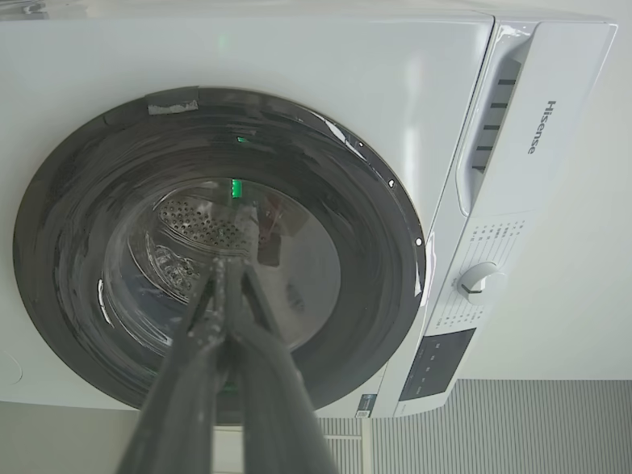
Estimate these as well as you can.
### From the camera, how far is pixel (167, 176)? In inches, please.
Maybe 16.2 in.

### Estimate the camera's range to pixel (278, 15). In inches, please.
The camera is 14.3 in from pixel (278, 15).

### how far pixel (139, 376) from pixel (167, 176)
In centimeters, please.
My estimate is 31.7 cm.

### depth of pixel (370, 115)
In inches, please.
16.6 in.

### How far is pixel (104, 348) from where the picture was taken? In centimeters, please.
Roughly 51.2 cm from the viewpoint.

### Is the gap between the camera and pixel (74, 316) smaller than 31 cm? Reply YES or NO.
NO

